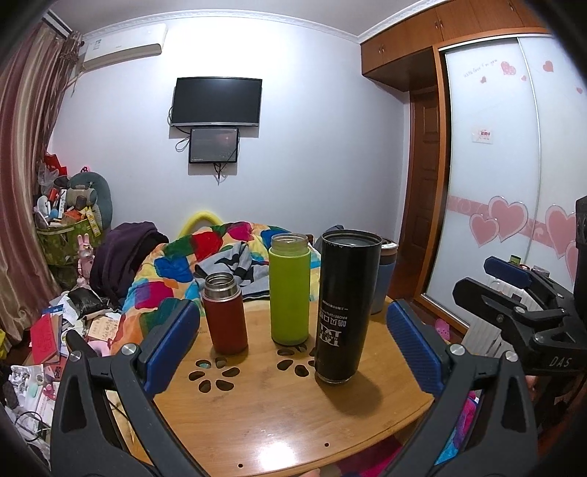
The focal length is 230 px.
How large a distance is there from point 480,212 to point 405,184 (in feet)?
4.776

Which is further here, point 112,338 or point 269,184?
point 269,184

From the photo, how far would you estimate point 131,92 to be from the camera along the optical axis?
1257mm

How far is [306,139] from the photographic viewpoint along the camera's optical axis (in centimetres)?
192.9

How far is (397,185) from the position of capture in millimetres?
2434

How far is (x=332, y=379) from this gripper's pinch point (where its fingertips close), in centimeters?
20.0

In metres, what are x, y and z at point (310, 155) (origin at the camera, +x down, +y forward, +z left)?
(-0.755, 1.988, -0.158)

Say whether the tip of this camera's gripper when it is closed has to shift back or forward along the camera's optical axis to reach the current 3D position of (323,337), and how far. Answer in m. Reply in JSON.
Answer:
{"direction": "forward", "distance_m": 0.111}

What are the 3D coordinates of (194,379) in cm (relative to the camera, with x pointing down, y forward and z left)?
(20.5, 25.5, 14.3)

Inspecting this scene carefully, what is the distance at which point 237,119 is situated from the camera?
1.637 meters

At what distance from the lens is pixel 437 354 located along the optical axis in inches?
2.54

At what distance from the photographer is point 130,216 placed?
1.586 meters

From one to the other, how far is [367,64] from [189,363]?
2.678 m

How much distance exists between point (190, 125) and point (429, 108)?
241.5 cm

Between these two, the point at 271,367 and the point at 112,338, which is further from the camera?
the point at 112,338

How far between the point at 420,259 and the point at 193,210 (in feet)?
7.866

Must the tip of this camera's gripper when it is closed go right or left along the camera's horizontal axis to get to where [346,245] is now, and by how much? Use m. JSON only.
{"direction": "right", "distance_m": 0.049}

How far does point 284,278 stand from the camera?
0.314 metres

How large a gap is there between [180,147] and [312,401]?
191.8cm

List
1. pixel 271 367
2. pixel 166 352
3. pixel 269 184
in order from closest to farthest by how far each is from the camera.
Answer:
1. pixel 166 352
2. pixel 271 367
3. pixel 269 184

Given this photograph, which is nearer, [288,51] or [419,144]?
[288,51]

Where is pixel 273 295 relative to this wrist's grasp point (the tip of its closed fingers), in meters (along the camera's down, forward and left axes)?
(0.052, 0.200, 0.030)

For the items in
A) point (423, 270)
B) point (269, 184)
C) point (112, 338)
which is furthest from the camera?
point (269, 184)

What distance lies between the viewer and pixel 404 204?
2.486m

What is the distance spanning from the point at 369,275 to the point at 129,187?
2.022 m

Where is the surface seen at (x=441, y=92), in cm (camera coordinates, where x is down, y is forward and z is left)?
(-103.0, 108.7, -105.4)

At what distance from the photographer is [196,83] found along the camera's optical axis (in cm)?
141.0
